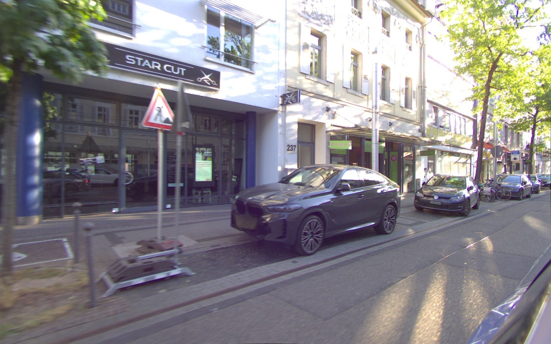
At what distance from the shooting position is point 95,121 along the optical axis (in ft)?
27.3

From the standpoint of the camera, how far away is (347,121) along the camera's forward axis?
13.9 meters

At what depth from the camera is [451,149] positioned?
76.8 ft

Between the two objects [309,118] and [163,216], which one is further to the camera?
[309,118]

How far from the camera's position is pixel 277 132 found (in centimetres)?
1117

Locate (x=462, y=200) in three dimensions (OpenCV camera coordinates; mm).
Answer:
(6775, 1100, 10119)

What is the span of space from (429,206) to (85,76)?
11.2m

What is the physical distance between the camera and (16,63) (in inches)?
126

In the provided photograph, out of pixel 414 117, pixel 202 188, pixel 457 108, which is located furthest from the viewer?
pixel 457 108

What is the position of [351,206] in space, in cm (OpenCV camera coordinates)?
(170, 77, 610)

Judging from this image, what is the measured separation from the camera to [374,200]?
264 inches

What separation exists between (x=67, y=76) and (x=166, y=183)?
6660 millimetres

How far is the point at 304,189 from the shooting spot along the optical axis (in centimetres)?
566

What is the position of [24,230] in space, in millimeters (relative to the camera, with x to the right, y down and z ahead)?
(-5356, 1291, 6159)

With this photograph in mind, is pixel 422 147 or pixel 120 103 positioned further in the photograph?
pixel 422 147

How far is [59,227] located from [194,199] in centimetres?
569

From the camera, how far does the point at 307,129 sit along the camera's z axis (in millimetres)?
13420

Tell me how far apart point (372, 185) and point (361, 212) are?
0.89 m

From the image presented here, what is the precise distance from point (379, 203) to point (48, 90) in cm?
906

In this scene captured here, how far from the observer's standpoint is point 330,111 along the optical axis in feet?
42.6

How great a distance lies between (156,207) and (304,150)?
24.1 feet

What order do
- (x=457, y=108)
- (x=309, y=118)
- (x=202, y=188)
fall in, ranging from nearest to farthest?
(x=202, y=188) → (x=309, y=118) → (x=457, y=108)

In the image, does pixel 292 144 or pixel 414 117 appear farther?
pixel 414 117
